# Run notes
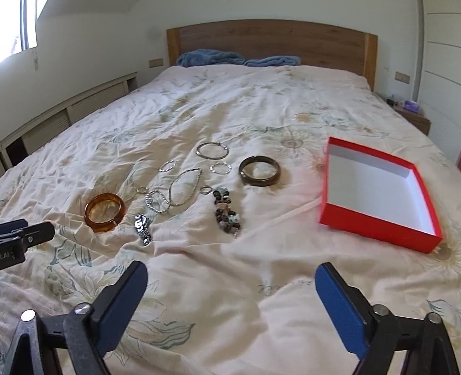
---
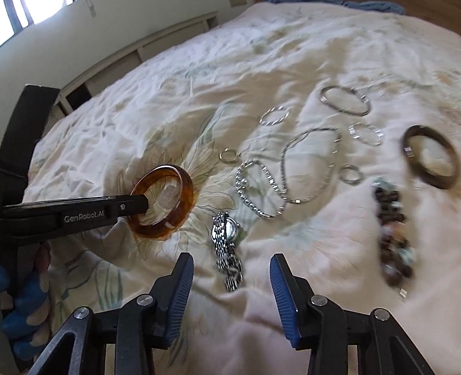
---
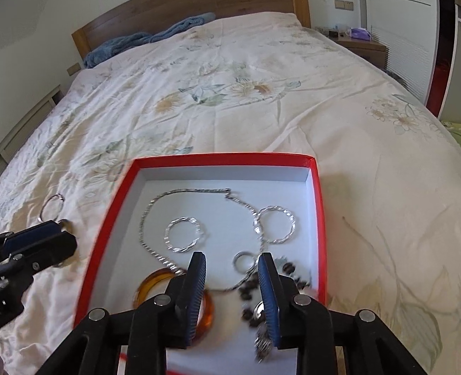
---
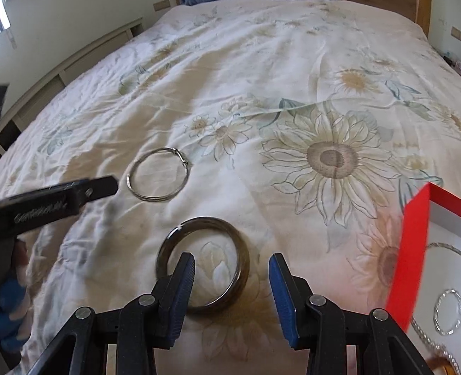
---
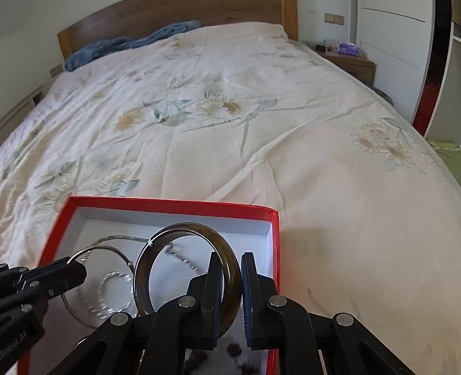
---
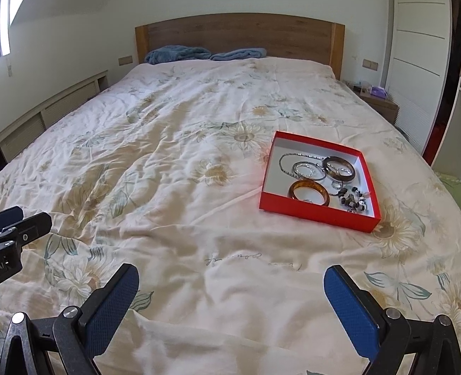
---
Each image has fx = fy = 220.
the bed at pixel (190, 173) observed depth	0.430 metres
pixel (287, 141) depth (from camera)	0.468 metres
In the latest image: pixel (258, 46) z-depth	1.565 metres
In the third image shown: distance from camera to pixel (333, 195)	0.199 metres
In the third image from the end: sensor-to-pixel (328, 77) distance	0.286 metres
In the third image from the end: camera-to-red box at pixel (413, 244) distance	0.100 metres
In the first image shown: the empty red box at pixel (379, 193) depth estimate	0.322 metres
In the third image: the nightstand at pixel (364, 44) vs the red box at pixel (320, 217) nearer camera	the red box
